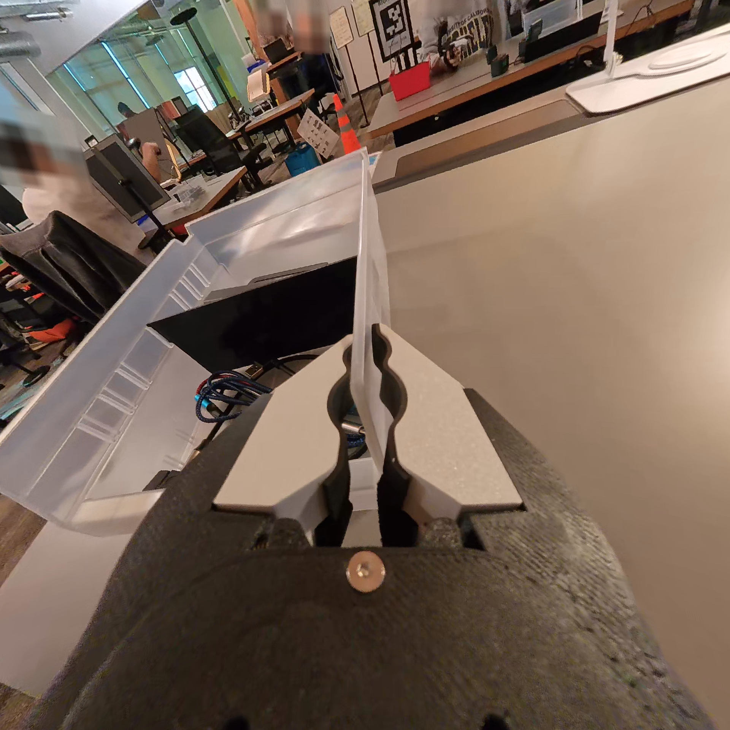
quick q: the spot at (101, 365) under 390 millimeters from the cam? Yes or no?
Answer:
Yes.
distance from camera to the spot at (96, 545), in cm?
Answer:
23 centimeters or so.
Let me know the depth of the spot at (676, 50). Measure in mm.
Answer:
About 399 millimeters.
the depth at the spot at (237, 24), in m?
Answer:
It's 4.83 meters away.
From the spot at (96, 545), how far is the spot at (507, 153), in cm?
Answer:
My estimate is 60 centimeters.
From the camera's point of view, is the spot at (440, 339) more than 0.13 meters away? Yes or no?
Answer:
Yes.
